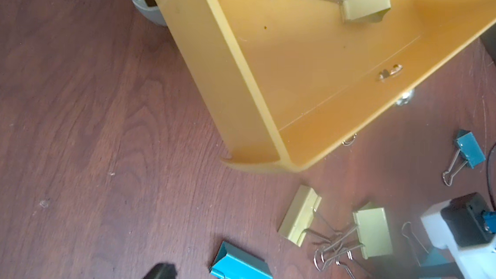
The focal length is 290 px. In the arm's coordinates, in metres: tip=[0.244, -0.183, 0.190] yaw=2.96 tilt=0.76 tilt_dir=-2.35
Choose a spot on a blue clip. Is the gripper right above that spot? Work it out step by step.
Blue clip: at (237, 267)
Going straight down, the gripper lands at: (179, 192)
Gap right in the picture ≈ 0.049 m
Gap up in the picture ≈ -0.060 m
Picture right, in the arm's axes = (cos(yaw), sin(yaw)) = (cos(2.96), sin(2.96)) = (-0.984, 0.181)
Picture up, in the arm's axes = (-sin(yaw), cos(yaw)) = (-0.181, -0.984)
Move = gap right × picture right + gap up × picture up = 0.049 × (-0.984, 0.181) + (-0.060) × (-0.181, -0.984) = (-0.037, 0.068) m
Target = tip + move = (0.244, -0.183) + (-0.037, 0.068) = (0.207, -0.115) m
Length of the move = √((-0.037)² + 0.068²) = 0.077 m
Lined up (within 0.02 m)? 0.077 ≥ 0.02, so no
